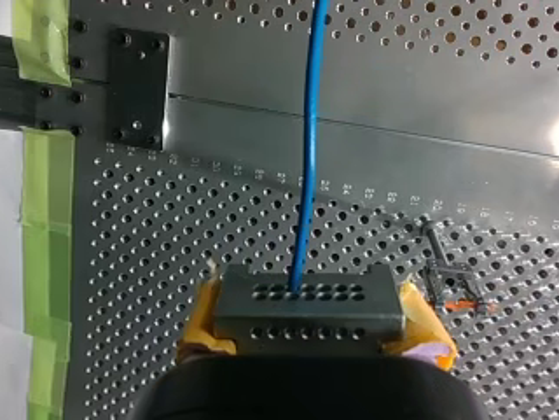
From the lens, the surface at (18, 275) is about 0.539 m away.
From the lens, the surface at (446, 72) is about 0.425 m away.
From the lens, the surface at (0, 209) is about 0.523 m away.
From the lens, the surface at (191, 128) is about 0.472 m away.
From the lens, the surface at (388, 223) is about 0.468 m away.
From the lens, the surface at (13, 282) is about 0.542 m away.
